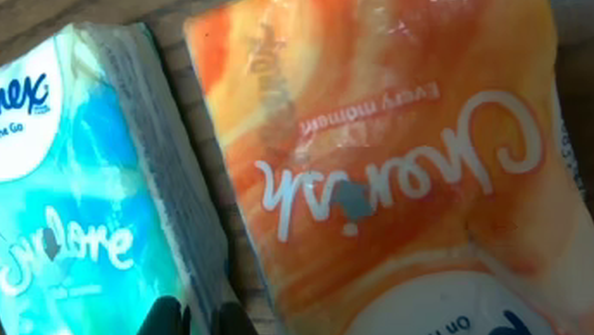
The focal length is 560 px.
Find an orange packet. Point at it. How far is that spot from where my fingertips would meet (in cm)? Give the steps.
Where the fingertips would meet: at (213, 329), depth ≈ 9.5 cm
Orange packet: at (375, 66), depth ≈ 7.9 cm
Forward = object depth - fingertip depth = 7.9 - 9.5 = -1.6 cm
Right of the fingertips ≈ 2.3 cm
Down from the fingertips ≈ -4.3 cm
Distance = sqrt(forward^2 + right^2 + down^2) = sqrt((-1.6)^2 + 2.3^2 + (-4.3)^2) = 5.1 cm
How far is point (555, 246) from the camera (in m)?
0.074
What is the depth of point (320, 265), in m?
0.086
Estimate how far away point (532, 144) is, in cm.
7.3
